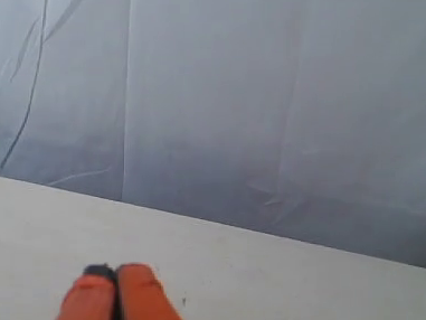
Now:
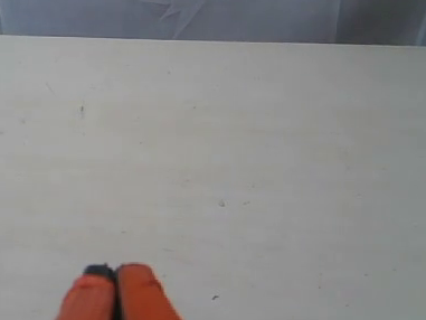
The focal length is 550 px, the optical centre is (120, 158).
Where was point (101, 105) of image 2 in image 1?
[201, 300]
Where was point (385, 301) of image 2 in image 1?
out of view
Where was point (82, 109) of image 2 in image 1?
[184, 301]
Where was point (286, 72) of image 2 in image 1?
[376, 295]
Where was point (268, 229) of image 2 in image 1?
out of view
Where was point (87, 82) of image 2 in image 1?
[192, 271]
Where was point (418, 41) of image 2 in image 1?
out of view
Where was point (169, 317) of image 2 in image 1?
on the gripper
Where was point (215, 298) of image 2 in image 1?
out of view
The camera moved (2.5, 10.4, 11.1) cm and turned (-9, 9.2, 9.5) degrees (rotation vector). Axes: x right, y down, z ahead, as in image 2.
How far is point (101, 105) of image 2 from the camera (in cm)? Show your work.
Same point in image 1: (201, 300)
Lens distortion: small
Corrected for the turn = (201, 300) rotated by (9, -9.2, -9.5) degrees = (126, 202)
Shift in y = 202 - 105 = 97 px
Pixels from centre = 202 - 158 = 44 px
Depth = (focal length · move down - pixels from centre · move ahead) / shift = (550 · 10.4 - 44 · 11.1) / 97 = (5720 - 488.4) / 97 = 5231.6 / 97 = 53.9 cm
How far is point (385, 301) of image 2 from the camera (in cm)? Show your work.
Same point in image 1: out of view, so can't triangulate
Estimated depth ≈ 34.1 cm
